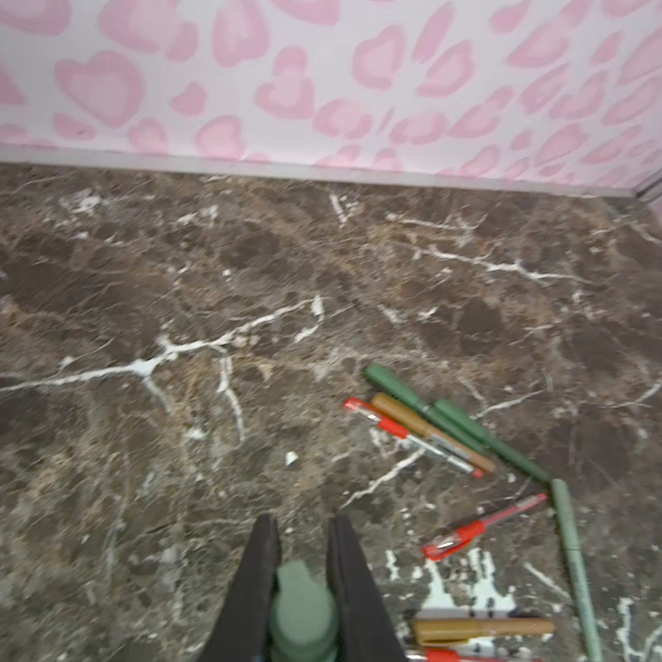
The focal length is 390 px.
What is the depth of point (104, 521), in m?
0.278
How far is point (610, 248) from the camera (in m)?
0.609
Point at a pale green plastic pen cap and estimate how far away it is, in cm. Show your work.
Position in the image: (301, 615)
Edges: (271, 612), (334, 612)
Apparent size = 334 - 271 = 63 px
True size ≈ 1.1 cm
Distance from the camera = focal length · true size / apparent size = 390 · 1.1 / 63 = 6.8 cm
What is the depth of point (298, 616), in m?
0.068
